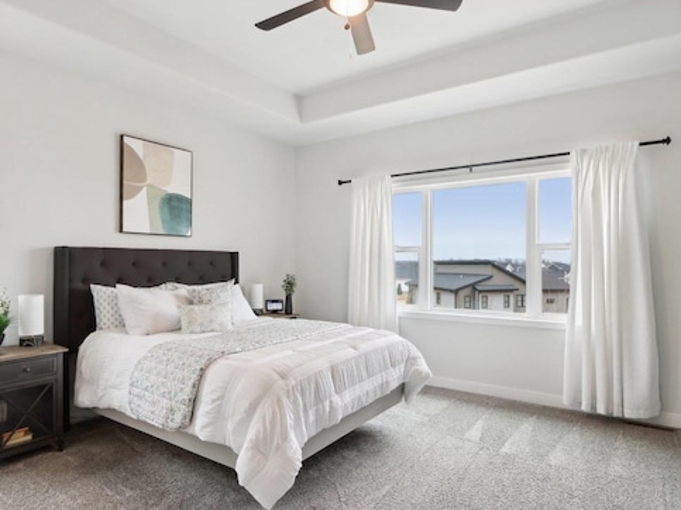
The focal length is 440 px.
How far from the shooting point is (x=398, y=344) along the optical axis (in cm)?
314

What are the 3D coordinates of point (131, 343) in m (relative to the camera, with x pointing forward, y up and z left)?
(2.95, -0.58, 1.36)

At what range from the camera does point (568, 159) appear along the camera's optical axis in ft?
11.8

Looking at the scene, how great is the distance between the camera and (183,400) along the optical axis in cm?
238

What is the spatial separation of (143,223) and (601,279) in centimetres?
377

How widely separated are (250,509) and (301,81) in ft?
11.5

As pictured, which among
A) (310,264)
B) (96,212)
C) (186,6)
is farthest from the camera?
(310,264)

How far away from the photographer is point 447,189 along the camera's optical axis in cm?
441

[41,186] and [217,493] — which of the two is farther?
[41,186]

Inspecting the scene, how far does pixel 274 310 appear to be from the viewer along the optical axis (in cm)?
471

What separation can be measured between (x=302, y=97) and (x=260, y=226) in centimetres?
145

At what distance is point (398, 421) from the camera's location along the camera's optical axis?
11.1 feet

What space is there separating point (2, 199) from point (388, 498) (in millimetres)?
3122

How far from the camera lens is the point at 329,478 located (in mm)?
2497

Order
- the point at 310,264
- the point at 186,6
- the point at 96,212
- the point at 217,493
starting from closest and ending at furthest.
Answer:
the point at 217,493 < the point at 186,6 < the point at 96,212 < the point at 310,264

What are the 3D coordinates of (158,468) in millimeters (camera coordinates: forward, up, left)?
(2663, -1274, 1079)

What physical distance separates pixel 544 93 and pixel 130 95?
3479 mm

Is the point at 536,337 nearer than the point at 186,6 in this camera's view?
No

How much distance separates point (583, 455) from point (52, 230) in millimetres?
3994

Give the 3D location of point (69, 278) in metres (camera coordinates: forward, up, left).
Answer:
(3.31, -0.17, 1.97)

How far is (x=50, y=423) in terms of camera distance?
2.98 m

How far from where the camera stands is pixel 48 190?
130 inches

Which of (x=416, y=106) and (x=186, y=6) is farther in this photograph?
(x=416, y=106)
